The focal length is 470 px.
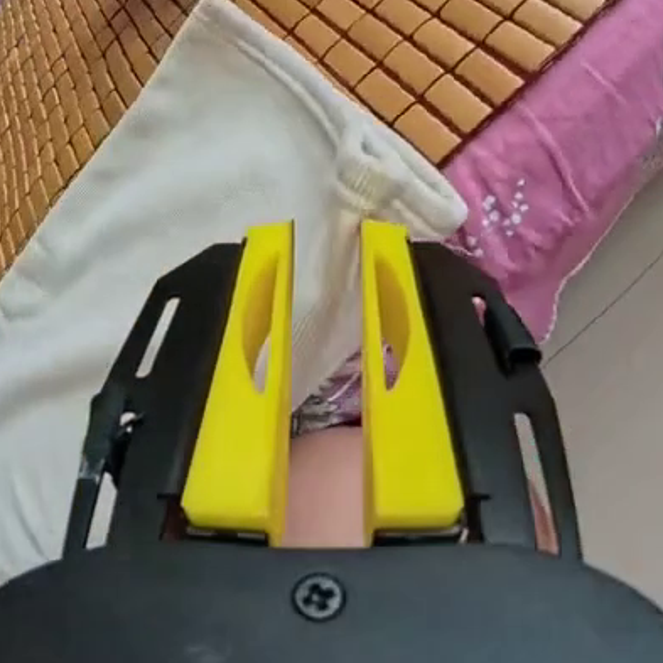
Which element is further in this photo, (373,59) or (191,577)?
(373,59)

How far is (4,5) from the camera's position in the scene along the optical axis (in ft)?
2.019

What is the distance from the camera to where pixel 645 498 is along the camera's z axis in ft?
2.218

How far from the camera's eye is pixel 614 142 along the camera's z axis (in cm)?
24.2

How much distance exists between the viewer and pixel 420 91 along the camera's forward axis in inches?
10.30

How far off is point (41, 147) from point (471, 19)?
47.3 centimetres

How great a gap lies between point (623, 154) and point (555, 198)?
5.6 centimetres

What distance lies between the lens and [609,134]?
0.239 meters

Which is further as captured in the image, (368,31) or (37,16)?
(37,16)

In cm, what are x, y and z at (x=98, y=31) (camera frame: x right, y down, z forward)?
(-27.9, -34.0, 43.9)

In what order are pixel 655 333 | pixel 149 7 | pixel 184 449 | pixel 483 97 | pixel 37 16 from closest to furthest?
pixel 184 449 → pixel 483 97 → pixel 149 7 → pixel 37 16 → pixel 655 333

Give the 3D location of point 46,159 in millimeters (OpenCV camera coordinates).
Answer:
(-318, -176, 442)

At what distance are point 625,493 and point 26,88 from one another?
3.575 ft

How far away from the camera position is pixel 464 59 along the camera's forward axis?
0.250 metres

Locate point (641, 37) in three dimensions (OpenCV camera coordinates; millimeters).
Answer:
(191, -165, 211)

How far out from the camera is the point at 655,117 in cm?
23.6

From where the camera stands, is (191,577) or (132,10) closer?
(191,577)

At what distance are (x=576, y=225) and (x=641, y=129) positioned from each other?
0.247ft

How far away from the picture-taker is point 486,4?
0.245 m

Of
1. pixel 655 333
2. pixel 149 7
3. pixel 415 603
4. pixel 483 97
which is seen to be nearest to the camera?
pixel 415 603

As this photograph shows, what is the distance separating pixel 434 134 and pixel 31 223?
0.425 meters

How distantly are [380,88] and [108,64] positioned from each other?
0.333 meters

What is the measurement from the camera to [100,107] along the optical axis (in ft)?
1.358
